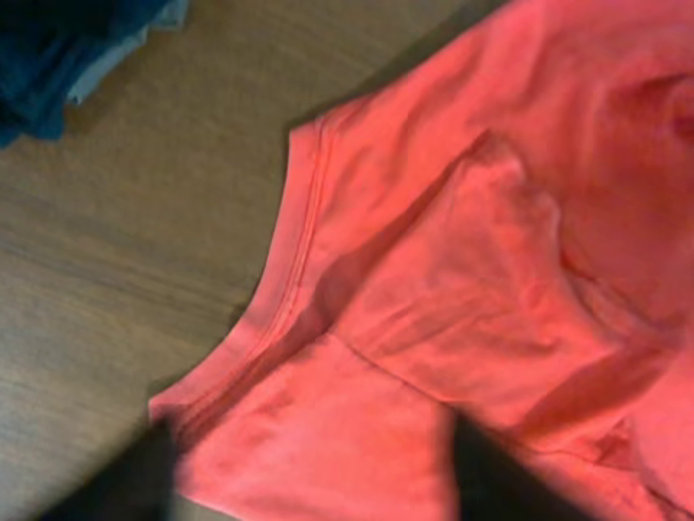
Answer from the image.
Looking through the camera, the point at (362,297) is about 28.6 cm away.
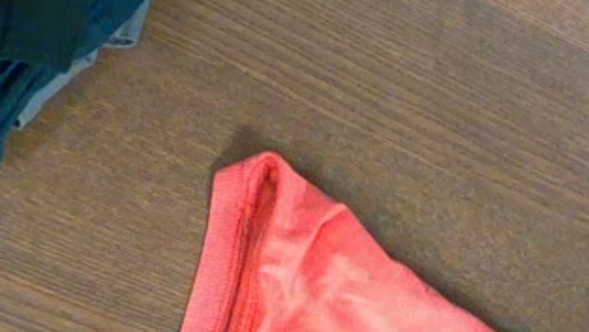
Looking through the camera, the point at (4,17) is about 23.5 cm away.
